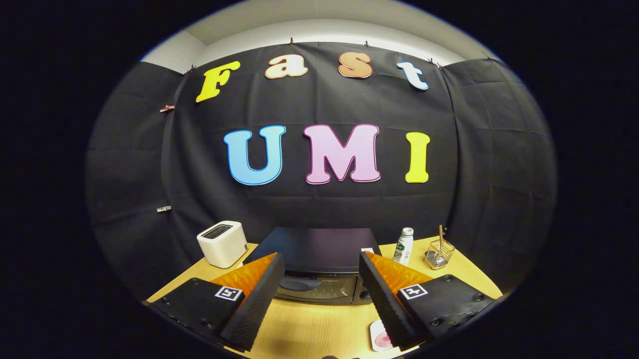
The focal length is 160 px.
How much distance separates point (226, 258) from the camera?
0.480 meters

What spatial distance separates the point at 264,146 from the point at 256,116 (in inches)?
7.84

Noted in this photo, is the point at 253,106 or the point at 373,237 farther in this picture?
the point at 253,106

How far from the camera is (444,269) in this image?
1.303ft

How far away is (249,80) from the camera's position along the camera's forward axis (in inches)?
26.68

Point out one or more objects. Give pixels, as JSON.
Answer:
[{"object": "pale wooden table", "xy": [319, 324]}]

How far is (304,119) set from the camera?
2.421ft

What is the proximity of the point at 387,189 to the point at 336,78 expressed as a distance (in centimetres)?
75.4

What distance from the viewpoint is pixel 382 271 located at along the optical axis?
0.322 ft

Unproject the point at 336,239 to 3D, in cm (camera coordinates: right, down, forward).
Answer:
(3.6, 17.6, 44.5)

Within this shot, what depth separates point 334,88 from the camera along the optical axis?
0.719m

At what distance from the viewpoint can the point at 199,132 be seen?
700 mm

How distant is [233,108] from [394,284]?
3.264 feet

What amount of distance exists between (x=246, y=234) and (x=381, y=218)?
741 millimetres

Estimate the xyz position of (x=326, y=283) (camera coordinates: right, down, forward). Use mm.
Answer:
(5, 248, 300)

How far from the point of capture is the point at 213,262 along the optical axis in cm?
45.8

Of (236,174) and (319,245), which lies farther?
(236,174)
